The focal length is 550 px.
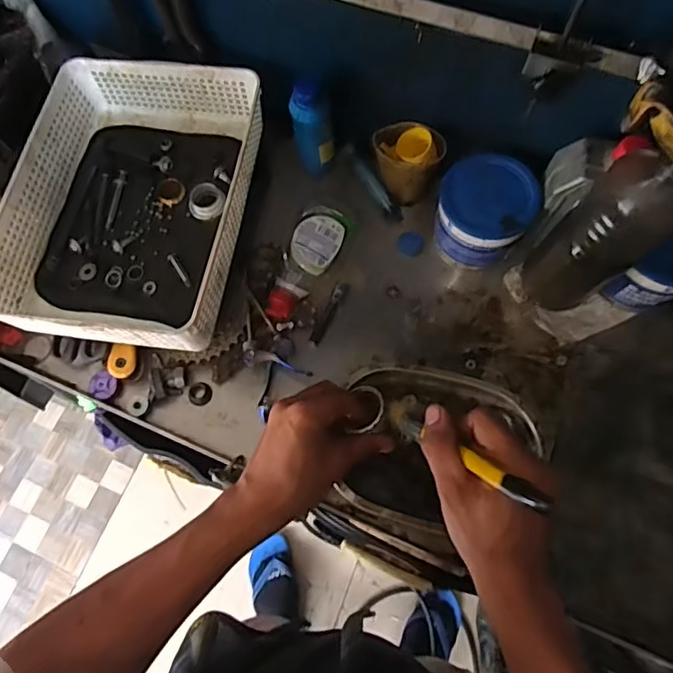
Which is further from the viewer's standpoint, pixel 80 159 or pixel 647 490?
pixel 80 159

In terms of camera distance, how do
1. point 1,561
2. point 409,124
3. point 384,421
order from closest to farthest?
point 384,421 < point 409,124 < point 1,561

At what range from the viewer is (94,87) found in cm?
64.2

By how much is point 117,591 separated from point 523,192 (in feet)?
1.69

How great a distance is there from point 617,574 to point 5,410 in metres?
1.54

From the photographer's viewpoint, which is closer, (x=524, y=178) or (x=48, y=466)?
(x=524, y=178)

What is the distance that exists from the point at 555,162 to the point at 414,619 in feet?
3.51

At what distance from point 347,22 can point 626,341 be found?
1.504 ft

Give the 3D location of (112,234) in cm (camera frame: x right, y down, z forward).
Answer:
(-26.6, -12.2, 63.0)

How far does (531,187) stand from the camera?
1.871 feet

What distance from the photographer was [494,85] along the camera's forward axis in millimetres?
548

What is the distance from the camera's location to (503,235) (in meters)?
0.57

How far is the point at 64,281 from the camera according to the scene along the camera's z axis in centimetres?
61.1

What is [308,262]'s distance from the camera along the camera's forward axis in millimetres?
633

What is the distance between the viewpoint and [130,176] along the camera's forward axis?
2.105 feet

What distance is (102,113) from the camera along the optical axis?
677 millimetres

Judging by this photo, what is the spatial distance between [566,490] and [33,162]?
2.208 feet

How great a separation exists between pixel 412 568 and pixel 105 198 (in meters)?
0.67

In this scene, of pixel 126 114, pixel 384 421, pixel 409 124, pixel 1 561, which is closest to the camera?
pixel 384 421

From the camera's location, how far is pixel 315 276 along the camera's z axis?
25.28 inches

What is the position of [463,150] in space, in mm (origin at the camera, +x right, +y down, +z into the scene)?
(147, -216, 614)

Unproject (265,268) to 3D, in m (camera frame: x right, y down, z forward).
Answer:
(-0.086, -0.085, 0.659)

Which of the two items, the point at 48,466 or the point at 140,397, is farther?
the point at 48,466
